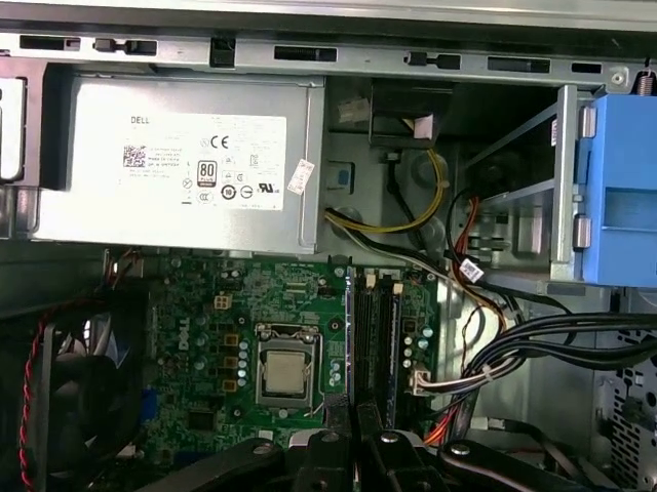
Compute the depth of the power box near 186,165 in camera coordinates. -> 185 millimeters.
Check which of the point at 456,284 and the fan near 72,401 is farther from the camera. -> The point at 456,284.
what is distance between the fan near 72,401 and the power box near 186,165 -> 139 millimeters.
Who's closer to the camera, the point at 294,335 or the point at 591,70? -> The point at 591,70.
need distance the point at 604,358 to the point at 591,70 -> 148 millimeters.
